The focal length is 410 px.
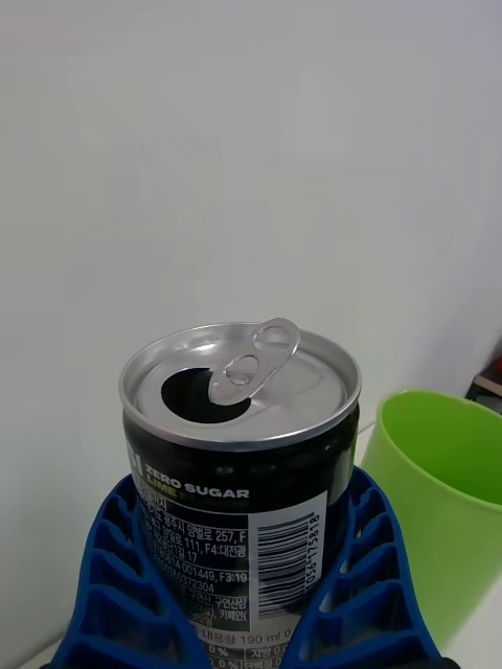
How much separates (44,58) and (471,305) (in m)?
0.887

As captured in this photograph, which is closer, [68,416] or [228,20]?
[228,20]

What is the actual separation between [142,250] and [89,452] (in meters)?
0.162

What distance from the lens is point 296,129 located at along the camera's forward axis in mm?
324

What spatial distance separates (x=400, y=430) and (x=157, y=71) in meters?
0.407

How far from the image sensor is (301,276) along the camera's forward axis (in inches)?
16.14

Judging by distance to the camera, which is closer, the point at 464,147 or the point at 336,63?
the point at 336,63

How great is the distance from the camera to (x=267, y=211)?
340 millimetres

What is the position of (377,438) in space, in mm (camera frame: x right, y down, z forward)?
(119, 96, 384)

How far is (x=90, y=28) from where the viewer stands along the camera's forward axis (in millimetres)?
203

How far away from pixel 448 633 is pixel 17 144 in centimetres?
54.3

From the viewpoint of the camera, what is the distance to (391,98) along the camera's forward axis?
39.1 centimetres

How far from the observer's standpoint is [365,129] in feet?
1.255

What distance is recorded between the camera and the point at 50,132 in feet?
0.688

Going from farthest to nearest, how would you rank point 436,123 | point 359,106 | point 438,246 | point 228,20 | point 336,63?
1. point 438,246
2. point 436,123
3. point 359,106
4. point 336,63
5. point 228,20

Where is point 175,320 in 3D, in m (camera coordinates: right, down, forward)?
(-0.058, -0.013, 0.321)

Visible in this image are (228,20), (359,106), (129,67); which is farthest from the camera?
(359,106)

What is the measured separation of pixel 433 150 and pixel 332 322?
23.7cm

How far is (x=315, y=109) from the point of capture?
32.9 centimetres

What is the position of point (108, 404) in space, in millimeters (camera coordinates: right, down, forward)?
(-107, 51, 311)

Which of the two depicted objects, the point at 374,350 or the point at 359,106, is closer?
the point at 359,106

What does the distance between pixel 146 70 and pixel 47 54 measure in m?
0.054

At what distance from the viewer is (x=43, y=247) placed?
0.232 meters
